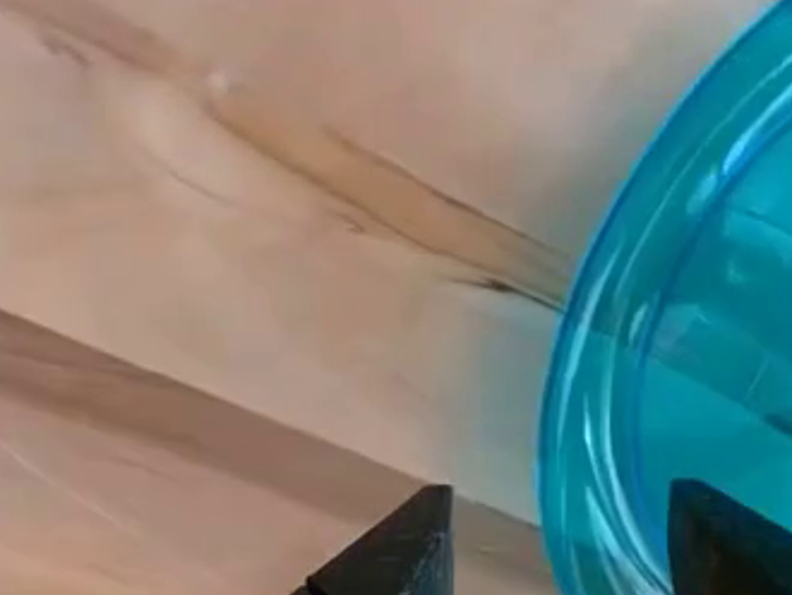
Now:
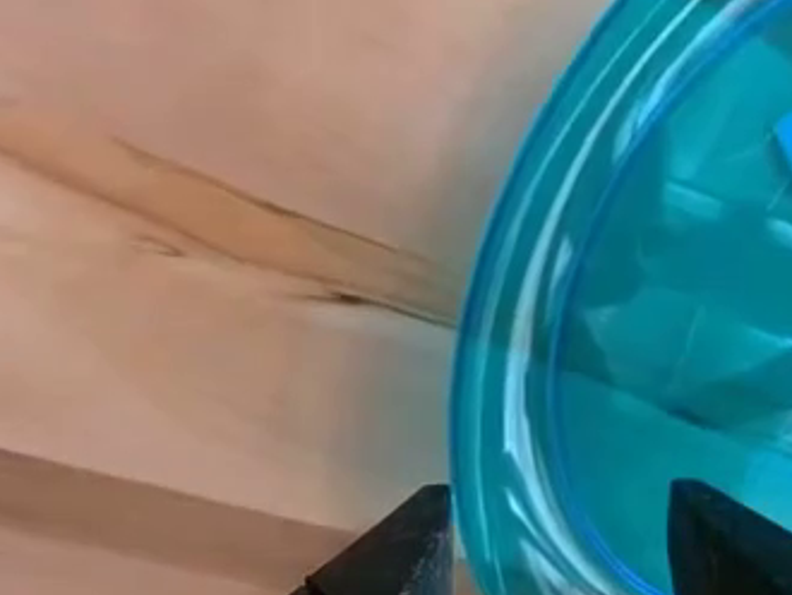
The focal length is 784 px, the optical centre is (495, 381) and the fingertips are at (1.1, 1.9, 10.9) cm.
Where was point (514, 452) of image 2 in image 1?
[589, 440]
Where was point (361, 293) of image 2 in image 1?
[511, 283]
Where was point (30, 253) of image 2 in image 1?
[240, 219]
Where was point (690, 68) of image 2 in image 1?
out of view
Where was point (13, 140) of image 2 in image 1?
[246, 123]
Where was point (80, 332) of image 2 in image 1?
[268, 291]
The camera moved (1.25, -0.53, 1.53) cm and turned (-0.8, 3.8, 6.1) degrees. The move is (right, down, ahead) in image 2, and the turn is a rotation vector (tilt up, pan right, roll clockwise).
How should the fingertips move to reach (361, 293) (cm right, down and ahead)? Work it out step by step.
In image 1: (511, 283)
Lens distortion: small
With the camera's turn undone = (511, 283) rotated by (0.8, -3.8, -6.1) degrees = (448, 273)
Shift in x = 448 - 361 = 87 px
Pixels from centre = 448 - 495 = -47 px
Depth = (focal length * move right - pixels from centre * move ahead) / shift = (784 * 1.25 - (-47) * 1.53) / 87 = (980 - (-71.91)) / 87 = 1051.91 / 87 = 12.1 cm
Right of the camera = (x - centre x) * depth / focal length = (361 - 495) * 12.1 / 784 = -2.1 cm
Down from the camera = (y - centre y) * depth / focal length = (293 - 381) * 12.1 / 784 = -1.4 cm
Offset = (right, down, depth) - fingertips = (-2.1, -1.4, 12.1) - (1.1, 1.9, 10.9) = (-3.2, -3.3, 1.2) cm
Would closing now pinch that exact spot? no
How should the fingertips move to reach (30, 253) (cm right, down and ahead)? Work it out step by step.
In image 1: (240, 219)
Lens distortion: small
With the camera's turn undone = (240, 219) rotated by (0.8, -3.8, -6.1) degrees = (163, 235)
Shift in x = 163 - 30 = 133 px
Pixels from centre = 163 - 495 = -332 px
Depth = (focal length * move right - pixels from centre * move ahead) / shift = (784 * 1.25 - (-332) * 1.53) / 133 = (980 - (-507.96)) / 133 = 1487.96 / 133 = 11.2 cm
Right of the camera = (x - centre x) * depth / focal length = (30 - 495) * 11.2 / 784 = -6.6 cm
Down from the camera = (y - centre y) * depth / focal length = (253 - 381) * 11.2 / 784 = -1.8 cm
Offset = (right, down, depth) - fingertips = (-6.6, -1.8, 11.2) - (1.1, 1.9, 10.9) = (-7.7, -3.7, 0.3) cm
Would closing now pinch that exact spot? no
